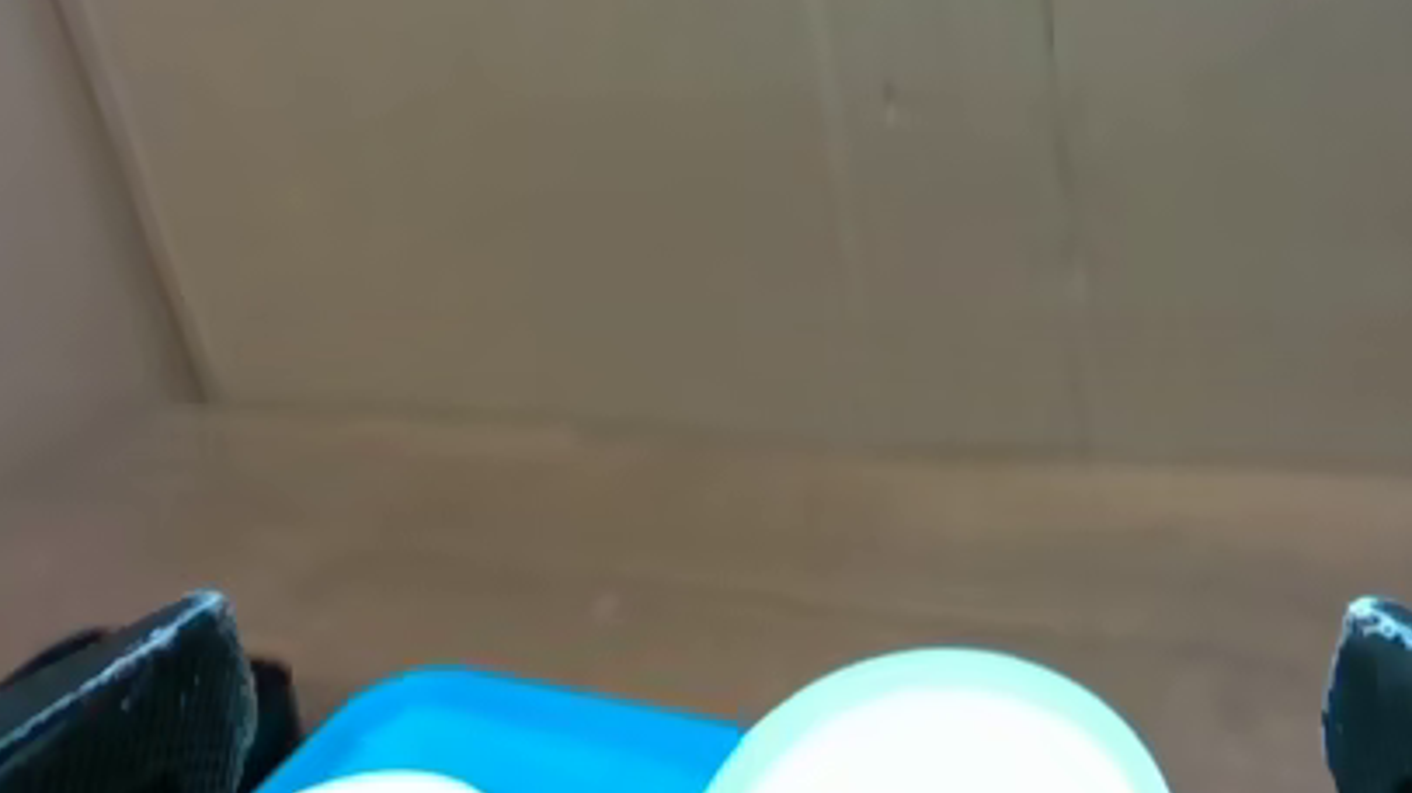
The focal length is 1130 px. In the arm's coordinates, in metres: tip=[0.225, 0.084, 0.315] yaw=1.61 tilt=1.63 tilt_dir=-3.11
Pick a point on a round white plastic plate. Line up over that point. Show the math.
Round white plastic plate: pixel (944, 770)
Where the gripper would land: below the picture
Offset right in the picture ≈ 0.007 m
Offset up in the picture ≈ 0.288 m
Picture right, in the arm's axes = (cos(yaw), sin(yaw)) = (cos(1.61), sin(1.61)) = (-0.039, 0.999)
Picture up, in the arm's axes = (-sin(yaw), cos(yaw)) = (-0.999, -0.039)
Move = offset right × picture right + offset up × picture up = 0.007 × (-0.039, 0.999) + 0.288 × (-0.999, -0.039) = (-0.288, -0.004) m
New position = tip + move = (0.225, 0.084) + (-0.288, -0.004) = (-0.063, 0.080) m
Length of the move = √((-0.288)² + (-0.004)²) = 0.288 m
Lined up before moving (within 0.02 m)? 0.288 ≥ 0.02, so no
